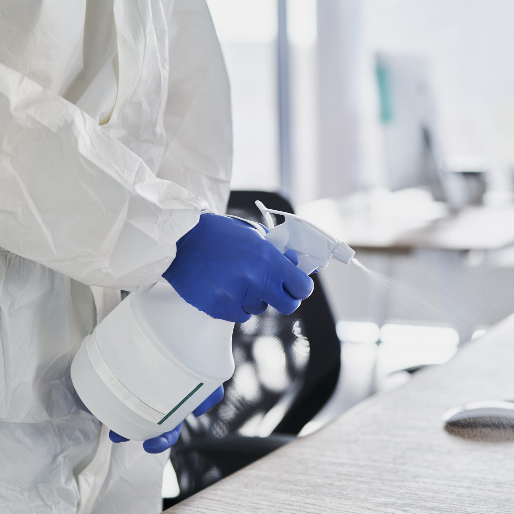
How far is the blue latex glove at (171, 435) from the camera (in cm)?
108.5
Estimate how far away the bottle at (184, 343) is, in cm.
102.8
